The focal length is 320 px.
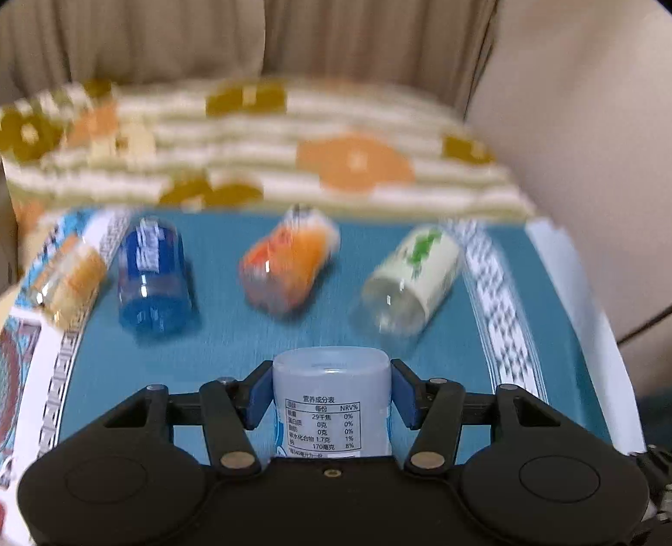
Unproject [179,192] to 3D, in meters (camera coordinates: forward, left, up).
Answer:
(0.636, 0.342, 0.183)

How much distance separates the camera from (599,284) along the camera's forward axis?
0.637 m

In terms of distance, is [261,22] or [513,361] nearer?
[513,361]

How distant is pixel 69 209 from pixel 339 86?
0.945 m

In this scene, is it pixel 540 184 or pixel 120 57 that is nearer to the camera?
pixel 540 184

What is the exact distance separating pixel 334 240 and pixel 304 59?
1.175 meters

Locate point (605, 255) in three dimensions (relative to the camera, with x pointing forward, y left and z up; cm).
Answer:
(61.4, -69.6, 5.9)

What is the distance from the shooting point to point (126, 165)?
26.83 inches

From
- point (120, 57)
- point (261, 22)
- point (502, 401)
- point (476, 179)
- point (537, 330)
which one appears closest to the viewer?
point (502, 401)

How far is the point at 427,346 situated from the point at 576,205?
2.531 ft

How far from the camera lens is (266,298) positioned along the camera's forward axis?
0.866 ft

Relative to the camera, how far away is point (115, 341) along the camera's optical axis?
239 millimetres

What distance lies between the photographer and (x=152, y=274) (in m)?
0.219

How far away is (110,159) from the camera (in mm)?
689

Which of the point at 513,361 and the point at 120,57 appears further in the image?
the point at 120,57

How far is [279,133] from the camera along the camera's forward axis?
31.12 inches

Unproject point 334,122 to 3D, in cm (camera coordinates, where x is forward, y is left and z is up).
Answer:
(84.7, 0.3, 42.9)

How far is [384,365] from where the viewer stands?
0.125 m

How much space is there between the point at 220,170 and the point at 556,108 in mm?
968

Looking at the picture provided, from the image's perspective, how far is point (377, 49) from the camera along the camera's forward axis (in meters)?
1.073

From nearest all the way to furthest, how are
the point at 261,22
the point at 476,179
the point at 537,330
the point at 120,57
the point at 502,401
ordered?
the point at 502,401, the point at 537,330, the point at 476,179, the point at 261,22, the point at 120,57

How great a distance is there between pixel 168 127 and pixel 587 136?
118.8cm

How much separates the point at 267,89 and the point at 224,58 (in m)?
0.315
